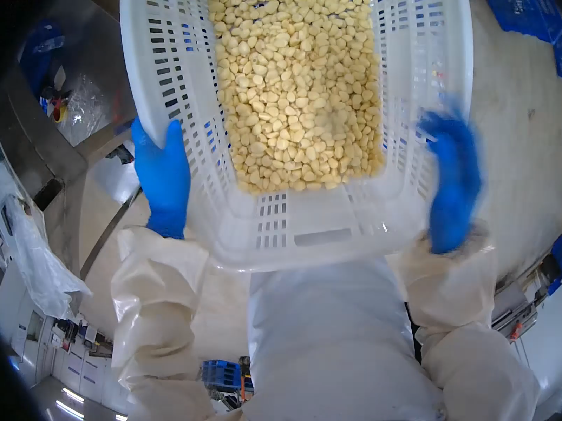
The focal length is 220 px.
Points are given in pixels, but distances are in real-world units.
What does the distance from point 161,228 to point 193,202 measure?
0.09m

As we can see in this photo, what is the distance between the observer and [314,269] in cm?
37.9

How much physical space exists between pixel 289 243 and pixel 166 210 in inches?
9.05

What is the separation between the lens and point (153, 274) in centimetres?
19.5

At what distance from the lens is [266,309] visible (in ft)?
1.35

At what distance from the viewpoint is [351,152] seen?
1.473 feet

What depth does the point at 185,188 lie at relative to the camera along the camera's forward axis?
0.771 feet

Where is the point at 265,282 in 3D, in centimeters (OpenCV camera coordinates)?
(-3.6, 15.5, 44.7)

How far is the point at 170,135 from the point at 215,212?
0.18 metres

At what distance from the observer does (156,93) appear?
0.661 ft

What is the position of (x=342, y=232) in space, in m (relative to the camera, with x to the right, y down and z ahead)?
(0.113, 0.040, 0.384)

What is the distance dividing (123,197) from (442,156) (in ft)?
4.12

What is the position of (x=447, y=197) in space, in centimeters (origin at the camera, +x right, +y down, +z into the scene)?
(14.7, -1.2, 14.9)

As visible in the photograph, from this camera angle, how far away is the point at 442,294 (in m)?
0.19

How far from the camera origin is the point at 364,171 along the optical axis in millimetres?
483

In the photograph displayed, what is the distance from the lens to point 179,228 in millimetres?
231

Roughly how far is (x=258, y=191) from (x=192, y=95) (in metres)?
0.28
